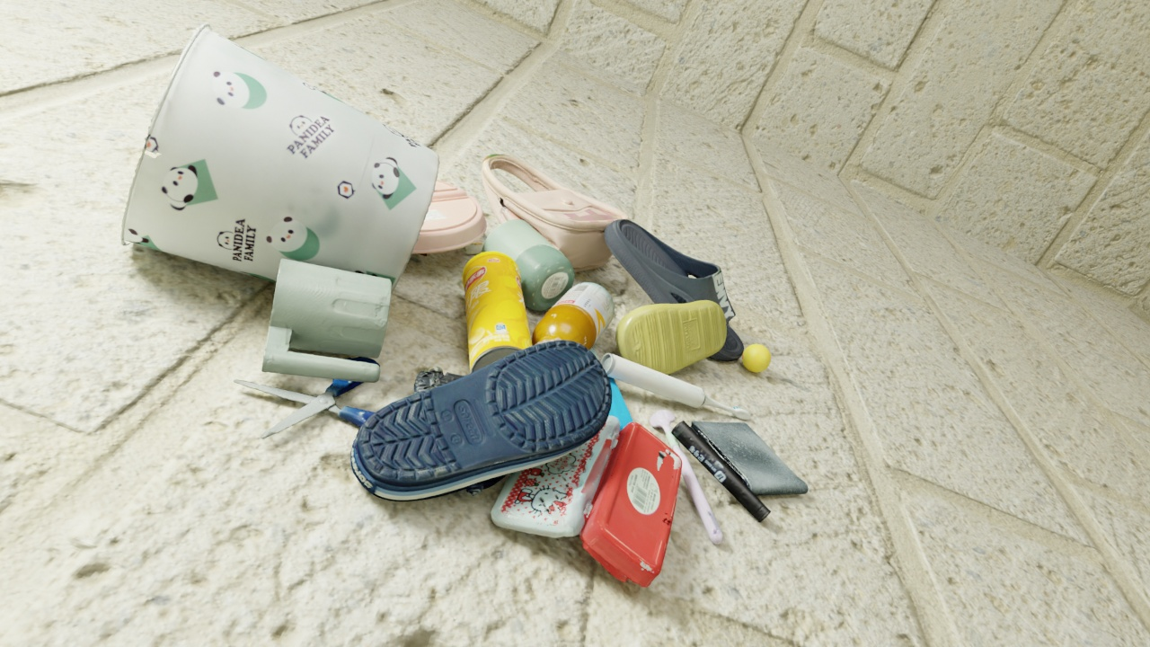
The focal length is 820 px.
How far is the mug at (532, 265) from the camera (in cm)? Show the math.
Edge pixels: (497, 224), (555, 302)
True size across the view ≈ 12.8 cm
Size in the image = √((555 − 497)² + (302 − 224)²) = 97 px
Depth = focal length × true size / size in the image = 820 × 12.8 / 97 = 108.2 cm
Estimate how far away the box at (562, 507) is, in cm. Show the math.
Edge pixels: (504, 485), (664, 558)
True size across the view ≈ 16.3 cm
Size in the image = √((664 − 504)² + (558 − 485)²) = 176 px
Depth = focal length × true size / size in the image = 820 × 16.3 / 176 = 75.9 cm
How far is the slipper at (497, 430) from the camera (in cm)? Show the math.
Edge pixels: (356, 477), (608, 375)
True size across the view ≈ 24.1 cm
Size in the image = √((608 − 356)² + (477 − 375)²) = 272 px
Depth = focal length × true size / size in the image = 820 × 24.1 / 272 = 72.7 cm
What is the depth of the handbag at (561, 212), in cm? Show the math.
Edge pixels: (483, 186), (608, 248)
True size across the view ≈ 21.0 cm
Size in the image = √((608 − 483)² + (248 − 186)²) = 140 px
Depth = focal length × true size / size in the image = 820 × 21.0 / 140 = 123.0 cm
